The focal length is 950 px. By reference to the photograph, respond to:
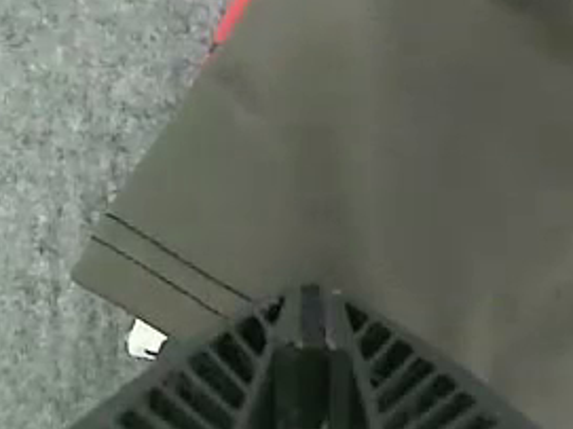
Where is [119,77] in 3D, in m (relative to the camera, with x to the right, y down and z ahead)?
(-0.050, -0.042, 0.295)

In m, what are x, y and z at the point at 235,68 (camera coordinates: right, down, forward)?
(-0.014, -0.039, 0.255)

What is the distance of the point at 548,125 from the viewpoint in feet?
0.81

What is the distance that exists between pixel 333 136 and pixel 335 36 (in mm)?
26

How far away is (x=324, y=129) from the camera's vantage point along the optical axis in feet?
0.82

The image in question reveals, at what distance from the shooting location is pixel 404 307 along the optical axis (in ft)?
0.80

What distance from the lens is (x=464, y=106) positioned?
0.812 feet

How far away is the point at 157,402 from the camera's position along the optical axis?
0.11 meters

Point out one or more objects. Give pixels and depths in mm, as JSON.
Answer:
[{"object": "dark shirt", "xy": [476, 94], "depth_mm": 248}]

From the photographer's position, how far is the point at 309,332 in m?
0.13

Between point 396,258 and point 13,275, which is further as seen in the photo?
point 13,275

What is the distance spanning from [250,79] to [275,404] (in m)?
0.14

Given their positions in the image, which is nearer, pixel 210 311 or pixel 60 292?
pixel 210 311

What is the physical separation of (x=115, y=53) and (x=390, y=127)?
0.314ft

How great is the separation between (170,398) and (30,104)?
0.654 feet

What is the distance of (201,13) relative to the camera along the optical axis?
0.30 metres

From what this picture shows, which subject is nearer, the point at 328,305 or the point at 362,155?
the point at 328,305

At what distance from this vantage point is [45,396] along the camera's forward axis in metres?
0.29
